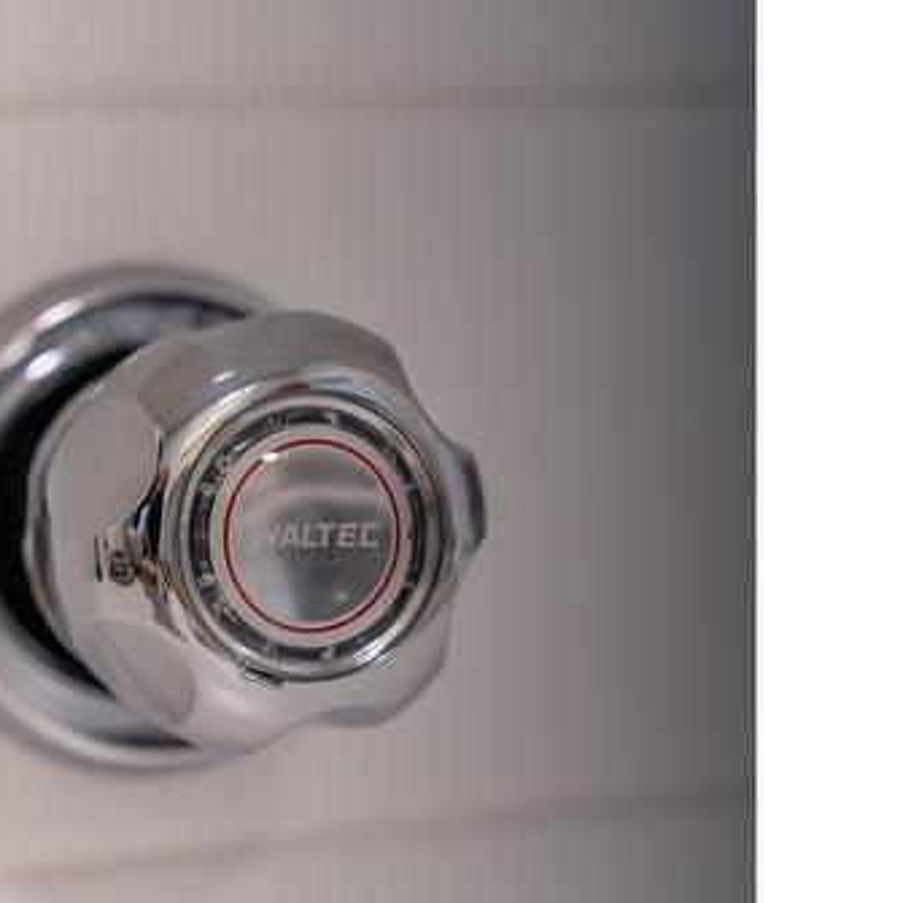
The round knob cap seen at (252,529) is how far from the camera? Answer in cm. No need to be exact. roughly 38 cm
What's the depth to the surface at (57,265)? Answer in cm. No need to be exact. roughly 43 cm
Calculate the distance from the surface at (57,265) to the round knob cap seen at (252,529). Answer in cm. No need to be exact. roughly 7 cm
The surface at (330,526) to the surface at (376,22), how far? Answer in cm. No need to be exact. roughly 9 cm
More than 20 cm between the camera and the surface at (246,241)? yep
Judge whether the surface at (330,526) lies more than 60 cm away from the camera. nope
